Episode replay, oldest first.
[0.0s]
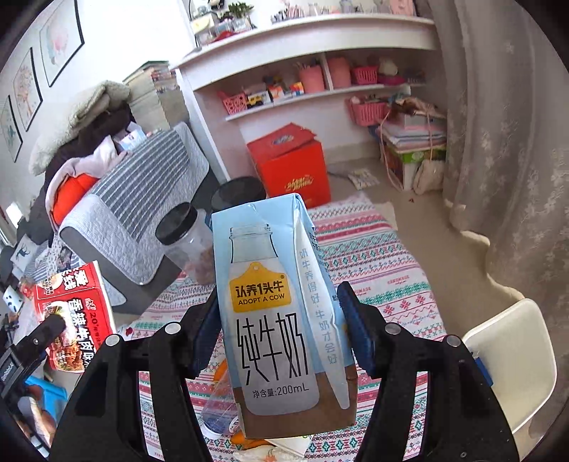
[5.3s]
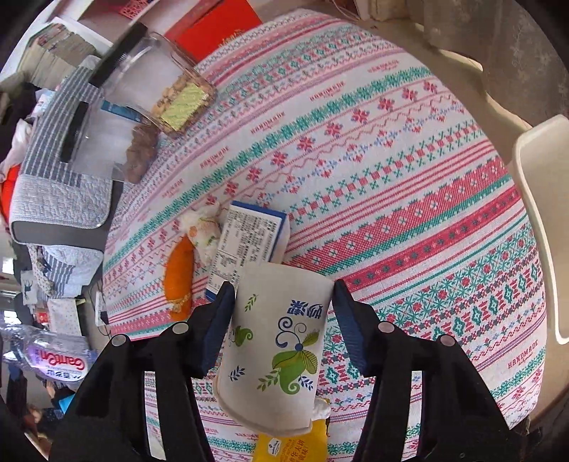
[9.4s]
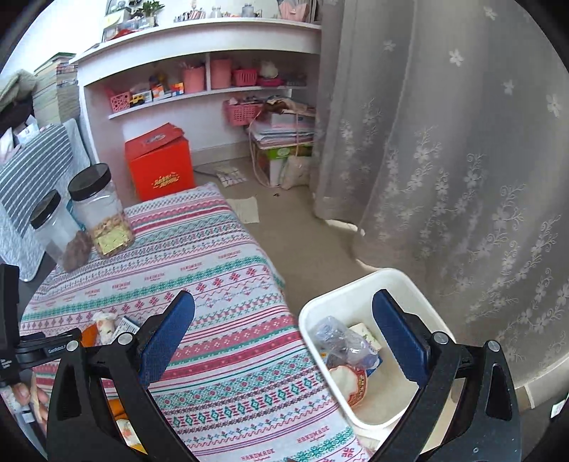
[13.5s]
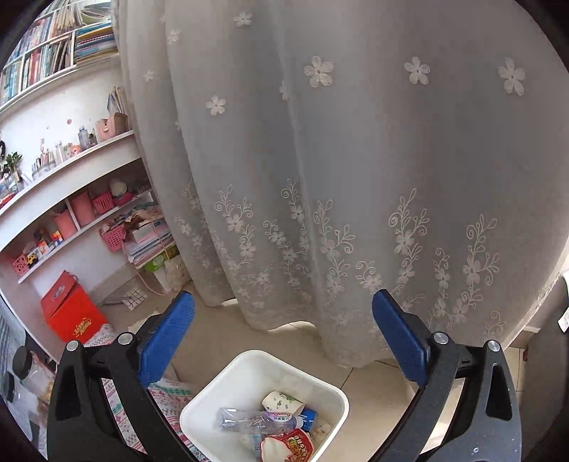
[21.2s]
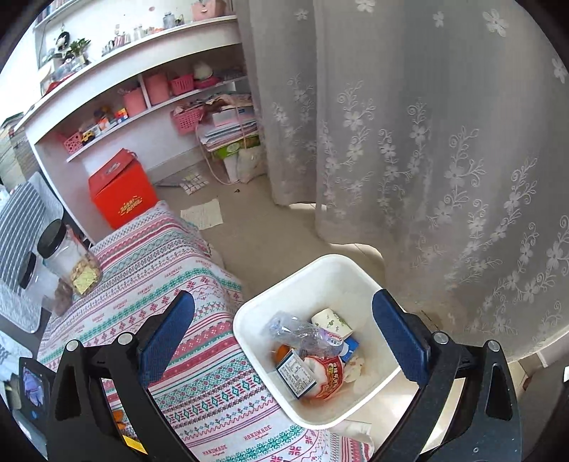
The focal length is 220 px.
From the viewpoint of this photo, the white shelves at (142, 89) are 64.9cm away.
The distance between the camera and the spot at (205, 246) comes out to 62.3cm.
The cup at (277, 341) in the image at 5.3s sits 9.0cm from the camera.
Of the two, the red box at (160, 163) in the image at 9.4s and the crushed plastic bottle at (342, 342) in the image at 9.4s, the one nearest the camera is the crushed plastic bottle.
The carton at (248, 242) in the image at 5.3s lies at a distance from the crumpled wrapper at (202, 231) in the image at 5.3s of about 4.7cm.
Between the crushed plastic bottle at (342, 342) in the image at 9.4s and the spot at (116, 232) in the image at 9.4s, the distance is 48.8cm.
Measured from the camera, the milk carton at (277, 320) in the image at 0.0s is 9.1cm away.
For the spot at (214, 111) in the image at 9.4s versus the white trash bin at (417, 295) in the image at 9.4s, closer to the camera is the white trash bin at (417, 295) in the image at 9.4s.
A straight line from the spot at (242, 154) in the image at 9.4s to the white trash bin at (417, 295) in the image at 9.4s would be 117.9cm long.
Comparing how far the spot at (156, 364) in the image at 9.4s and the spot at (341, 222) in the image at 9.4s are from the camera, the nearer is the spot at (156, 364) in the image at 9.4s.
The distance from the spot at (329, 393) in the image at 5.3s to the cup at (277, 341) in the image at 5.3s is 10.9cm.
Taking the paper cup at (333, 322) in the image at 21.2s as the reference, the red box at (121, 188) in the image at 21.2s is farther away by 23.2cm.
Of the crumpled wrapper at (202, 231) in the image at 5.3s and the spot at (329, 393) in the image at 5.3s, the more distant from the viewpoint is the crumpled wrapper at (202, 231) in the image at 5.3s.
